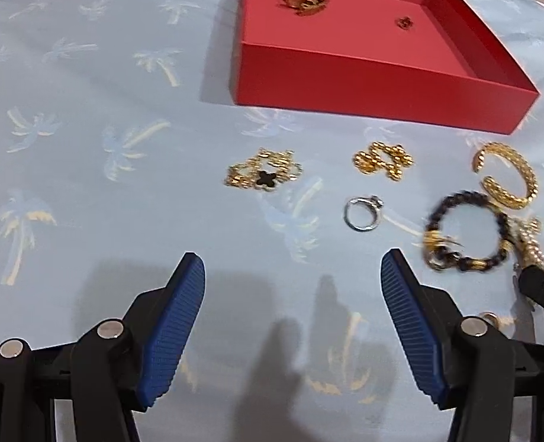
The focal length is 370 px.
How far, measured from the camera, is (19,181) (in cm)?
18.0

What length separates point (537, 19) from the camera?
39.6 cm

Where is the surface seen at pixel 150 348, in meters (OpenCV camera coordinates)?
(-0.028, 0.030, 0.077)

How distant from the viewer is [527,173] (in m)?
0.237

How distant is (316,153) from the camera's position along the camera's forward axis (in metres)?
0.223

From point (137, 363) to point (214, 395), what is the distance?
83mm

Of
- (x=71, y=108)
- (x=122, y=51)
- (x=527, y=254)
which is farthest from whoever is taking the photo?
(x=122, y=51)

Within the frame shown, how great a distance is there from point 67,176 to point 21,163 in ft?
0.124

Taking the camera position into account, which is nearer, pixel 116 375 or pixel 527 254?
pixel 116 375

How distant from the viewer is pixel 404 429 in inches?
5.61

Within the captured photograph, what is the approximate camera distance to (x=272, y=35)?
290 millimetres

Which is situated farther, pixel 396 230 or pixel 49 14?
pixel 49 14

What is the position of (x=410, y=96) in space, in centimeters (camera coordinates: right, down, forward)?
(9.8, -8.6, 23.2)

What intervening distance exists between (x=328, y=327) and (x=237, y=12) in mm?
292

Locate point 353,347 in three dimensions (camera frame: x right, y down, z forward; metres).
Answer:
(0.037, 0.061, 0.163)

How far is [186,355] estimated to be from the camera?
0.152 metres

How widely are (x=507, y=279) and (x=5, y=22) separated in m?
0.494

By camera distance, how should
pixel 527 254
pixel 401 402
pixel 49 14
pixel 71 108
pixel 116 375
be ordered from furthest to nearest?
1. pixel 49 14
2. pixel 71 108
3. pixel 527 254
4. pixel 401 402
5. pixel 116 375

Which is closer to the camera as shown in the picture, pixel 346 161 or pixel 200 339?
pixel 200 339

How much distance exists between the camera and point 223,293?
0.557 feet

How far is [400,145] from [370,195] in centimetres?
5.4

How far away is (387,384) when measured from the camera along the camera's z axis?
15.4 cm

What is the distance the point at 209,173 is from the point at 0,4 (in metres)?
0.370
